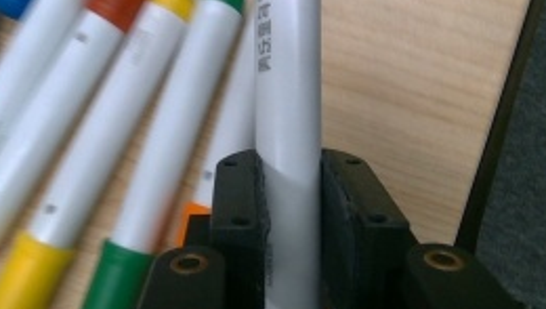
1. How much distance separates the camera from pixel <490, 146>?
The camera is 0.150 m from pixel <490, 146>.
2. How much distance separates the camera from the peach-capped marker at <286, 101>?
The camera is 0.094 m from the peach-capped marker at <286, 101>.
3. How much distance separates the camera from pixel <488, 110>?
The camera is 0.153 m from pixel <488, 110>.
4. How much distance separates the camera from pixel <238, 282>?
The camera is 0.075 m from pixel <238, 282>.
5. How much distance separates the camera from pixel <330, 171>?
The camera is 0.093 m from pixel <330, 171>.
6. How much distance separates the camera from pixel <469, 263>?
The camera is 0.071 m from pixel <469, 263>.
